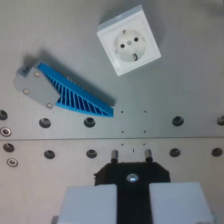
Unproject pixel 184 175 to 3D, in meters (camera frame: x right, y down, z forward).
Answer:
(0.129, 0.114, 0.498)

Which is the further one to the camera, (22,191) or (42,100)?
(22,191)

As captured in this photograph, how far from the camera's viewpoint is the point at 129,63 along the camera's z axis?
35.5 cm

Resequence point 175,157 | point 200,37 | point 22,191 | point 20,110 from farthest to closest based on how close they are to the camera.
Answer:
point 22,191, point 175,157, point 20,110, point 200,37

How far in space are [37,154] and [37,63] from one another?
0.557ft

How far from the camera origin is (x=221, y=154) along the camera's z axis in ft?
1.555

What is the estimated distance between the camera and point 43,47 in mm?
400

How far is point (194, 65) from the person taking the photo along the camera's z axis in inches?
15.92

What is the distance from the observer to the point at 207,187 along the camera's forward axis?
510 mm

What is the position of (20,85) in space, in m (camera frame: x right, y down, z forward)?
(-0.120, -0.035, 0.382)

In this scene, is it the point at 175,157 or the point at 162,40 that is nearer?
the point at 162,40

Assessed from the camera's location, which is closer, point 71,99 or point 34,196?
point 71,99

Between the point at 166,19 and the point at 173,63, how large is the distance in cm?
6.1

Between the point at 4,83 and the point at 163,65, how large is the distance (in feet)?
0.768

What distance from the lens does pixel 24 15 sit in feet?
1.254

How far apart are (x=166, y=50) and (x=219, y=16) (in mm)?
81

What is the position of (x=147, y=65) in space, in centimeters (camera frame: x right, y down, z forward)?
(5.1, -6.8, 40.6)

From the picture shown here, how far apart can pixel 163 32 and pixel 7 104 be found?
257 millimetres

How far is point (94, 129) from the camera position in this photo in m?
0.458

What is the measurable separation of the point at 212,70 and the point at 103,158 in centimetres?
22.8

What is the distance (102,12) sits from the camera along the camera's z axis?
1.233 ft

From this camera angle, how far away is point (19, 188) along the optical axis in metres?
0.523

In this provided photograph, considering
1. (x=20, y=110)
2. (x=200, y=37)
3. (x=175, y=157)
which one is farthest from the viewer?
(x=175, y=157)
